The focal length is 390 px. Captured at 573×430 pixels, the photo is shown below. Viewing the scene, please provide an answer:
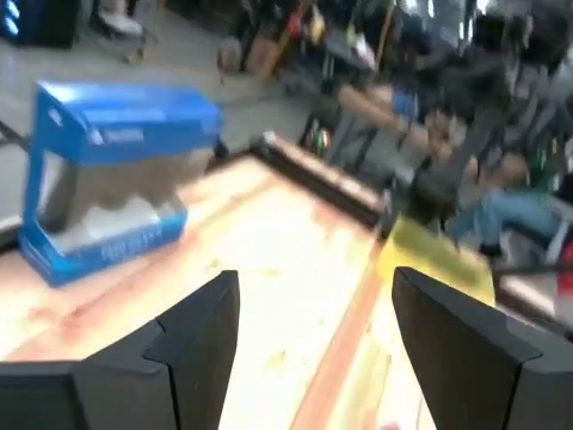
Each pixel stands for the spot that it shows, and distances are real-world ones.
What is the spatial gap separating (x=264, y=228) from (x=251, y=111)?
299.5 centimetres

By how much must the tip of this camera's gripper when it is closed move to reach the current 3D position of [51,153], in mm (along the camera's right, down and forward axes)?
(-202, -71, 205)

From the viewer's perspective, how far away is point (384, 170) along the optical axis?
9.720ft

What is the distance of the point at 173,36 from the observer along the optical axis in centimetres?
465.0

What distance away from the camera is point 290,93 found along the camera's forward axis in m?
4.387

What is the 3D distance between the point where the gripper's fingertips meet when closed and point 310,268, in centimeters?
47.5

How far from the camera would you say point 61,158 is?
0.313 meters

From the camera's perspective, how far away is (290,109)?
3.960 metres

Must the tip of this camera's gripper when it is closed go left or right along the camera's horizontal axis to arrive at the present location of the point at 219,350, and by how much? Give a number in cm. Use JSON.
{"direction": "left", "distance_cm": 2.3}

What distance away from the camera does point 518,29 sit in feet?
1.514

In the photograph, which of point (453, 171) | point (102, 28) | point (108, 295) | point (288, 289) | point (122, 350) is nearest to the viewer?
point (122, 350)

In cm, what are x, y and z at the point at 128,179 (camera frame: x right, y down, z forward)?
(-15.4, -3.4, 37.4)

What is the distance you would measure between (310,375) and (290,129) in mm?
3209

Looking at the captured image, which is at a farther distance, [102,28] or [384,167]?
[102,28]

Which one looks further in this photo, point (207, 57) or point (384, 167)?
point (207, 57)

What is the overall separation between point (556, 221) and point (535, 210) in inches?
4.58

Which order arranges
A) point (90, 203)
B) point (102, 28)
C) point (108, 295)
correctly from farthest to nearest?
point (102, 28) > point (108, 295) > point (90, 203)

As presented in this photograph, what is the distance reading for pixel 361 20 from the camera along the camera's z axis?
4.098 metres

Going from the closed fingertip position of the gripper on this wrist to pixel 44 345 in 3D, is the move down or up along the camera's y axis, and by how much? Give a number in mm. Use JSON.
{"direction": "down", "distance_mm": 90}

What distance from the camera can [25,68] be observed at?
2.458 m

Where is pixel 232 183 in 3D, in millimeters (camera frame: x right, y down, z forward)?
(-97, -56, 689)

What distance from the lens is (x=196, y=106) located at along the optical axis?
39.6cm

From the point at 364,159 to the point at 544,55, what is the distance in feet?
8.188

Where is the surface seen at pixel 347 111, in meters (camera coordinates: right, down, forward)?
(0.308, -0.521, 1.960)

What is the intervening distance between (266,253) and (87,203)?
270 millimetres

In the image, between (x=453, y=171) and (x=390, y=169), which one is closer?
(x=453, y=171)

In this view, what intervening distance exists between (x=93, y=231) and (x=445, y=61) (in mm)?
460
